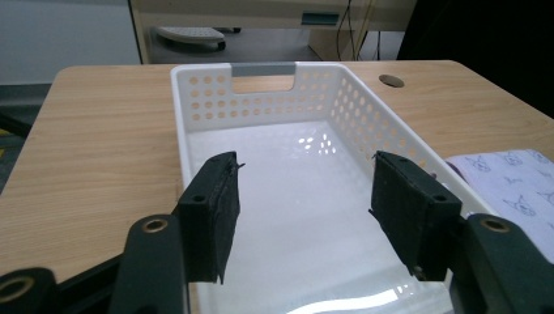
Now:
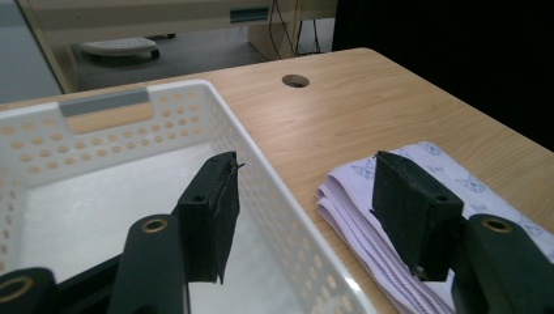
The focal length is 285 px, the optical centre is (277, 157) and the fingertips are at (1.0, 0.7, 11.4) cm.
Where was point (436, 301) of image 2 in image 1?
out of view
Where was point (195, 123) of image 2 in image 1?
[321, 101]
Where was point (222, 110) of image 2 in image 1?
[361, 90]
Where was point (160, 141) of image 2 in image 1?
[289, 112]
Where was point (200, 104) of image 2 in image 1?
[331, 84]
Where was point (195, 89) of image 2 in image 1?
[333, 70]
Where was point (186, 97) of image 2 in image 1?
[323, 76]
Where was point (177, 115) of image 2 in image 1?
[310, 91]
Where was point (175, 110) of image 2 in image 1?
[310, 86]
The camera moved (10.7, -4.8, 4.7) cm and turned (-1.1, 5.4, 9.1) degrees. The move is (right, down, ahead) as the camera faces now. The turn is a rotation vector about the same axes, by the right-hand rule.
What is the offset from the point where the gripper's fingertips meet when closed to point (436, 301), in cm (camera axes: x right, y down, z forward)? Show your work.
Same point in image 1: out of view, so can't triangulate
Depth by eye ≈ 21.4 cm
Right of the camera ≈ 12.1 cm
Down from the camera ≈ 11.0 cm
From the fingertips = (right, down, depth) - fingertips = (12.1, 11.0, 21.4) - (1.0, 0.7, 11.4) = (11.1, 10.3, 10.0) cm
Between the fingers? no
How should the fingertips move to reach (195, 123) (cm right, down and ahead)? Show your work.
Same point in image 1: (321, 101)
Lens distortion: small
Corrected for the turn = (321, 101) rotated by (1.1, -5.4, -9.1) degrees = (284, 92)
Parallax in x = 284 - 195 = 89 px
Pixels from centre = 284 - 277 = 7 px
Depth = (focal length * move right - pixels from centre * move ahead) / parallax = (285 * 10.7 - 7 * 4.7) / 89 = (3049.5 - 32.9) / 89 = 3016.6 / 89 = 33.9 cm
Right of the camera = (x - centre x) * depth / focal length = (195 - 277) * 33.9 / 285 = -9.8 cm
Down from the camera = (y - centre y) * depth / focal length = (123 - 157) * 33.9 / 285 = -4.0 cm
From the fingertips = (right, down, depth) - fingertips = (-9.8, -4.0, 33.9) - (1.0, 0.7, 11.4) = (-10.8, -4.7, 22.5) cm
Between the fingers? no
